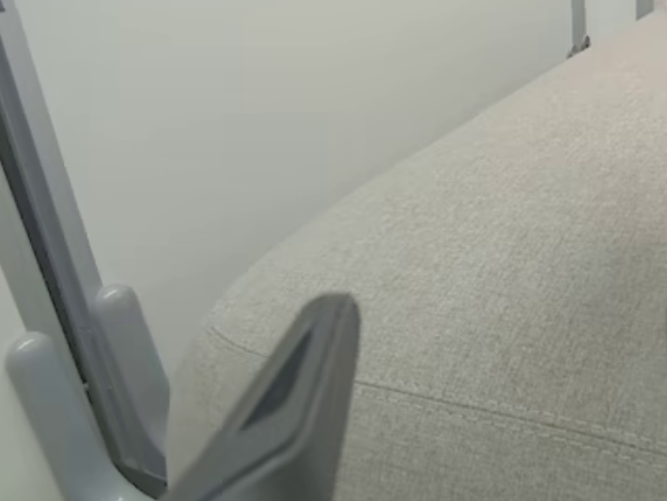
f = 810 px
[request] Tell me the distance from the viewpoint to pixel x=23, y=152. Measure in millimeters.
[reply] 664
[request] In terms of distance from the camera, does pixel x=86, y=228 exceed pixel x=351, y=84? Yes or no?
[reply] no
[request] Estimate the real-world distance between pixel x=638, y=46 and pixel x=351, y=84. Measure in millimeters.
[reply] 367
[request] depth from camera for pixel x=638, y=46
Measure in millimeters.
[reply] 696
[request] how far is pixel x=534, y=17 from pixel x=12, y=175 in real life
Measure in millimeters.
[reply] 934
